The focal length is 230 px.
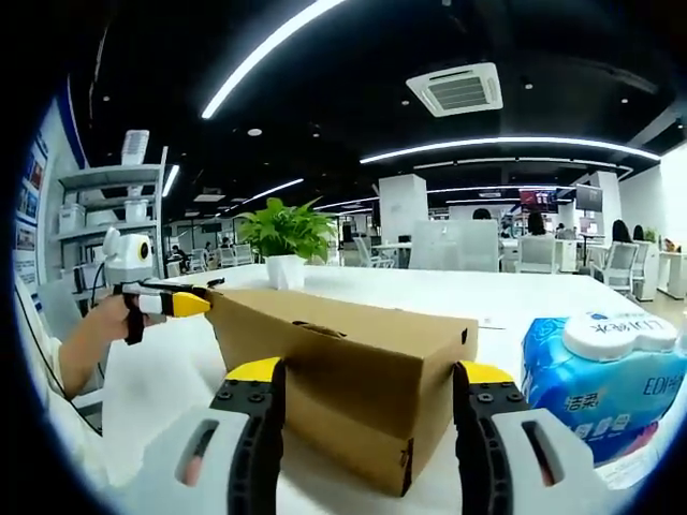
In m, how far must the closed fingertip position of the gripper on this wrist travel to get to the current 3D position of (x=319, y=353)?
0.038

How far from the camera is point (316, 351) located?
11.1 centimetres

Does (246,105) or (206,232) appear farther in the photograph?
(206,232)

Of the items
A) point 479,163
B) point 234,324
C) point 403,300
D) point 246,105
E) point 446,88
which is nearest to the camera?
point 234,324

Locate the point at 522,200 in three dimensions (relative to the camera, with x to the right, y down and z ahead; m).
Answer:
(2.327, -0.886, 2.579)

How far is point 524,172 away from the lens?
416.3 centimetres

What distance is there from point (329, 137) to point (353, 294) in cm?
333.0

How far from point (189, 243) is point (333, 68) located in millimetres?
5490

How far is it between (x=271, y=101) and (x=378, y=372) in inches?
119.71

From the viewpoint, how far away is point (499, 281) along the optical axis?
2.315ft

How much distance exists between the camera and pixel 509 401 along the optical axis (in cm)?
5.9

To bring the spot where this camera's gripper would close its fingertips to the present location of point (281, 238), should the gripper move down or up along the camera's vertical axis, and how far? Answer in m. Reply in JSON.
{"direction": "up", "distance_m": 0.131}

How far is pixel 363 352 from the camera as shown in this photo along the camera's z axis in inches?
3.68

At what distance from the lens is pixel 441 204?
5649 mm

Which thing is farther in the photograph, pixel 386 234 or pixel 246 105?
pixel 386 234

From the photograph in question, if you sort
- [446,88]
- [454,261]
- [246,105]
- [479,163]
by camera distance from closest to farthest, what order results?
[454,261]
[446,88]
[246,105]
[479,163]

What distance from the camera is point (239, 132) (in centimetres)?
262.5

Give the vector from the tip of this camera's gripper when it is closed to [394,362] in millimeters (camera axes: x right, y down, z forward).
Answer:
(2, -15, -43)

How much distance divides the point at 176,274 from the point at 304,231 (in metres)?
4.059

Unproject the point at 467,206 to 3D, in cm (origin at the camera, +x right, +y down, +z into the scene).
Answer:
(270.2, -139.4, 519.4)

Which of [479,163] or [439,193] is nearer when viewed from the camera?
[479,163]

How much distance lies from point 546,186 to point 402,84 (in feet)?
14.834

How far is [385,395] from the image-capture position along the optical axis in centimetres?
8.5

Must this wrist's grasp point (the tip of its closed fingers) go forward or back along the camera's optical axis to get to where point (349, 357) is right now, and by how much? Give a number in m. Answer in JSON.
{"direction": "back", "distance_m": 0.030}

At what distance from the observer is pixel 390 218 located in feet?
18.469

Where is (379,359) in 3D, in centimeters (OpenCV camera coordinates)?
(0.8, 4.1, 8.8)

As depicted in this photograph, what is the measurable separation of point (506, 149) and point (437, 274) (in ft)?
14.133
